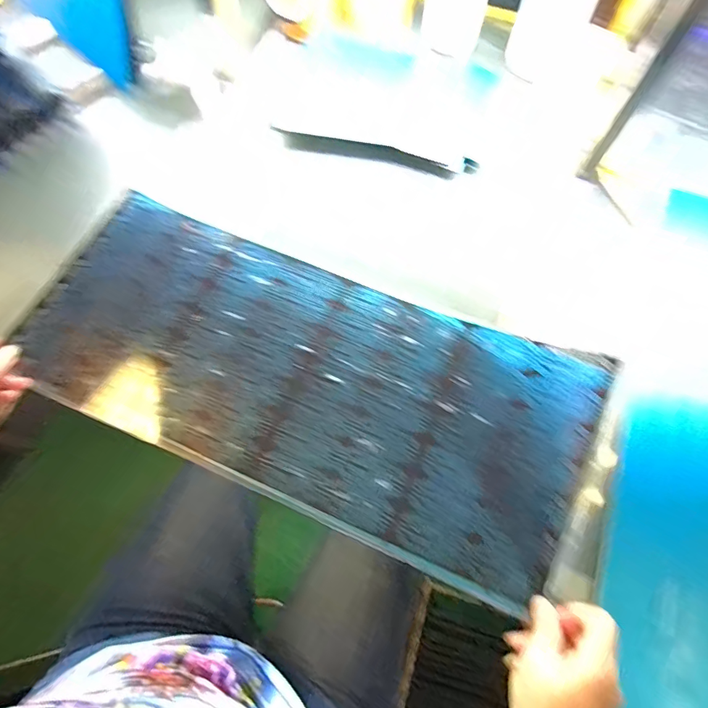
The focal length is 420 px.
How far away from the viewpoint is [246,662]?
0.387 metres

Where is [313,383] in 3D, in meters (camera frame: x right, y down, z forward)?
(-0.044, 0.032, 0.456)

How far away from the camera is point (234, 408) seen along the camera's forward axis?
0.441 meters

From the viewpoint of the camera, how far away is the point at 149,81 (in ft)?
1.919

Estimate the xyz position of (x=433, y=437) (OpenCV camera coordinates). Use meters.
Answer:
(0.082, 0.086, 0.431)

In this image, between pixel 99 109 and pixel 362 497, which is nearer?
pixel 362 497

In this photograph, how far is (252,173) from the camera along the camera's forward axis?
1.896 feet

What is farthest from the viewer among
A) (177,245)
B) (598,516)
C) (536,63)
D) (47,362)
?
(536,63)

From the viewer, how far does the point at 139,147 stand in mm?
597

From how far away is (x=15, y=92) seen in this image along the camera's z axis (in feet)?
2.076

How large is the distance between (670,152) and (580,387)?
438 millimetres

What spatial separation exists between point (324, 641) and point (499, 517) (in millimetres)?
246

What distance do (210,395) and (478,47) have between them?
0.631 m

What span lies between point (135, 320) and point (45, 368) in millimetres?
99

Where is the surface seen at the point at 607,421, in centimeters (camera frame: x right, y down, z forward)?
(22.9, 6.2, 38.1)

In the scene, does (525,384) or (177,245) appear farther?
(177,245)

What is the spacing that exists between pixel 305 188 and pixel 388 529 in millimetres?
436

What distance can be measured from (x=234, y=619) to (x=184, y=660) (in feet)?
0.407

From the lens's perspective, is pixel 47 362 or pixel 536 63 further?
pixel 536 63

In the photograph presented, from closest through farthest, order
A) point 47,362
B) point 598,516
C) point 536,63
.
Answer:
point 598,516 < point 47,362 < point 536,63

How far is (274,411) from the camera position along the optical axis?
44.3cm

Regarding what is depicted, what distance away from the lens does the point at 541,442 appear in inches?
15.79

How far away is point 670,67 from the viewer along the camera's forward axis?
0.624 m
